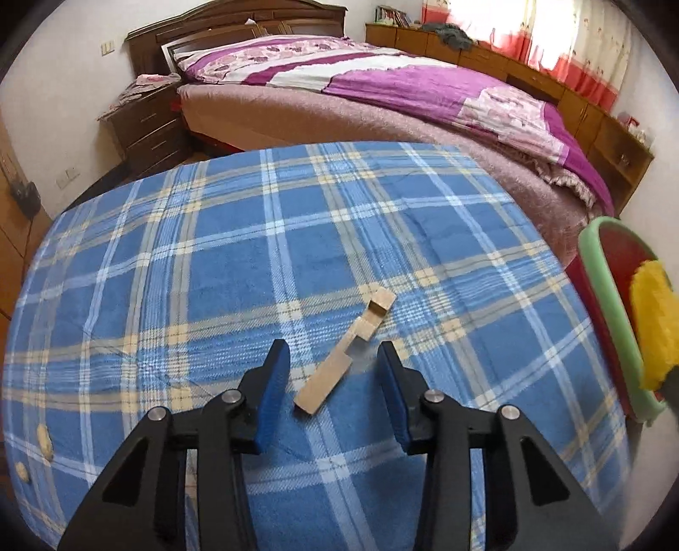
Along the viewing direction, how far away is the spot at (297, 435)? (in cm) 10.4
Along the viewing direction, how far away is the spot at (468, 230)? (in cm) 18.6
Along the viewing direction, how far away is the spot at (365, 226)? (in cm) 18.0
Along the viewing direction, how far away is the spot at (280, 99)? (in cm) 70.7
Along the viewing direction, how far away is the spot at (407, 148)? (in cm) 26.0
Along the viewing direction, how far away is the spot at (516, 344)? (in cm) 13.1
